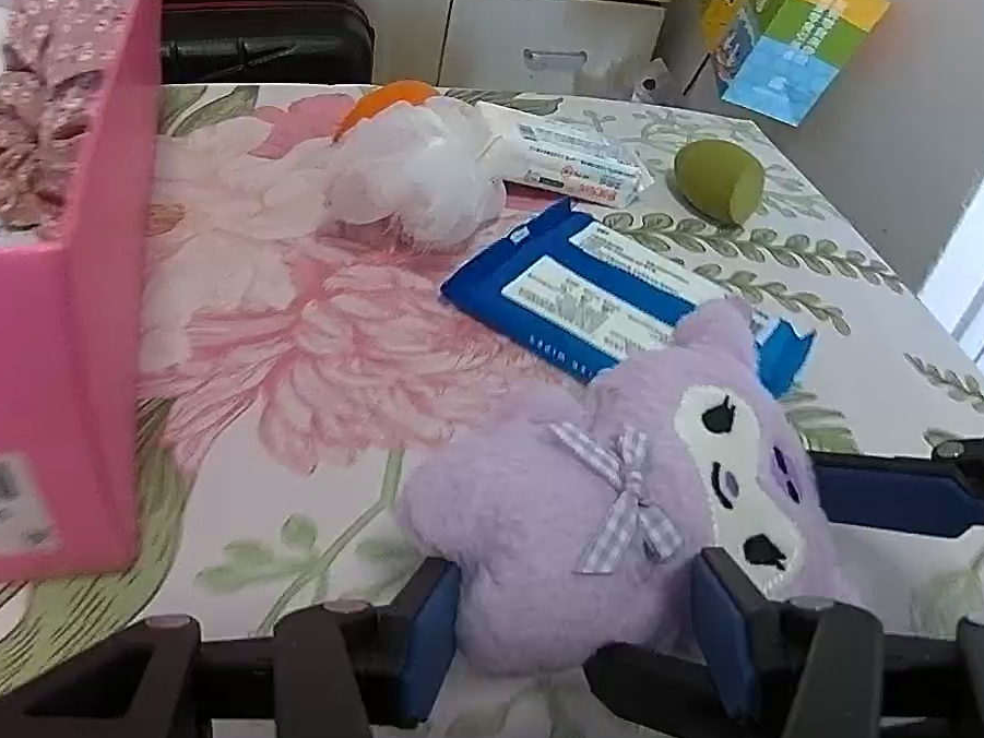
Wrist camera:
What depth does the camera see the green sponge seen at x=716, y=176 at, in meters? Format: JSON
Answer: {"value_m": 0.394}
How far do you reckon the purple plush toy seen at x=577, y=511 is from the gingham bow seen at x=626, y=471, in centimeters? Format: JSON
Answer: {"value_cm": 1.4}
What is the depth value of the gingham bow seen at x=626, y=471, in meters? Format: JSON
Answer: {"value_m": 0.163}
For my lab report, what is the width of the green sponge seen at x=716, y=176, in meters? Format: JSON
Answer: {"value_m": 0.049}
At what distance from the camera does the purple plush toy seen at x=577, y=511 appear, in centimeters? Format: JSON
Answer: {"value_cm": 15.5}
